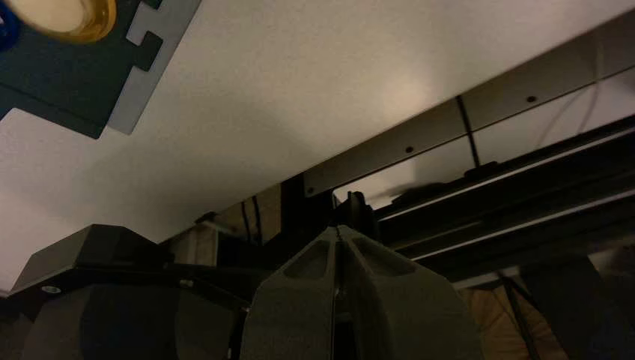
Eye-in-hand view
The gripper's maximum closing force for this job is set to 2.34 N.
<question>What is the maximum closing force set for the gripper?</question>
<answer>2.34 N</answer>
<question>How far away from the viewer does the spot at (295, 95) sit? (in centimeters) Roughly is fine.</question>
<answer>24</answer>
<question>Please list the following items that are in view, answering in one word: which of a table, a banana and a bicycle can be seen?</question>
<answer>Table</answer>
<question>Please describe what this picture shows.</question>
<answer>The picture shows a tilted, dimly lit view of a pale tabletop with a dark notched mat and a yellowish round object at the upper left, a metal rail along the table's edge, and dark gripper fingers in the foreground.</answer>
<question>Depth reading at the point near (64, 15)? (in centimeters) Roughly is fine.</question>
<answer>11</answer>
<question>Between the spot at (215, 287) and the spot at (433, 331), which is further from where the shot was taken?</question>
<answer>spot at (215, 287)</answer>
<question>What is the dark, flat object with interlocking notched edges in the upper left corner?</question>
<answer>It appears to be an interlocking foam mat tile.</answer>
